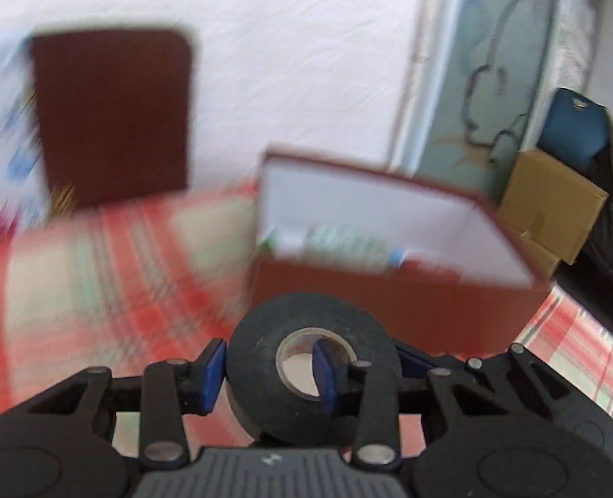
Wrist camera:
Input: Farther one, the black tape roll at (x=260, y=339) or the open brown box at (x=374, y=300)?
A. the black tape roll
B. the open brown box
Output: B
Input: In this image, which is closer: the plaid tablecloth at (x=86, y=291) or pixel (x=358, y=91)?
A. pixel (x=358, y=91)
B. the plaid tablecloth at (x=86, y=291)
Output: B
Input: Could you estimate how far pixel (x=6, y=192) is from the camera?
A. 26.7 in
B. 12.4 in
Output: B
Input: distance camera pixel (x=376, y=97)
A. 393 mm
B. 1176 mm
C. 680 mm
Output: C
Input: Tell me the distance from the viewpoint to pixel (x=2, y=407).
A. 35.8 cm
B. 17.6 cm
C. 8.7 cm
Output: B
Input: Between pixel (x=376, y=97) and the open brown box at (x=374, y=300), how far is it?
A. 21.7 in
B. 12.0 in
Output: A
